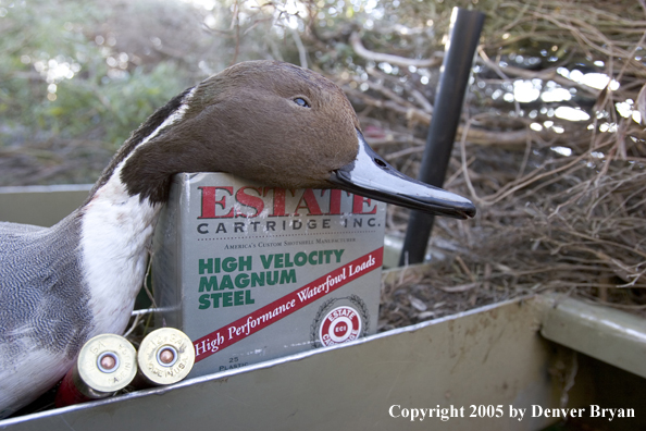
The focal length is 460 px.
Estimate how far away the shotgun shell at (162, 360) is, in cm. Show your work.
Edges: (137, 356), (195, 356)
True span: about 2.5 cm
Apparent span = 195 - 137 = 58 px
Distance = focal length * true span / apparent span = 460 * 2.5 / 58 = 19.8 cm
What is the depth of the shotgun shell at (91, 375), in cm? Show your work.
Edges: (66, 374), (136, 373)
True span: about 2.9 cm
Apparent span = sqrt((136 - 66)^2 + (374 - 373)^2) = 70 px
Distance = focal length * true span / apparent span = 460 * 2.9 / 70 = 19.1 cm
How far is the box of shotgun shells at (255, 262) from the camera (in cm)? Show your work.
Edges: (151, 274), (381, 274)
True span: about 12.6 cm
Apparent span = 381 - 151 = 230 px
Distance = focal length * true span / apparent span = 460 * 12.6 / 230 = 25.2 cm
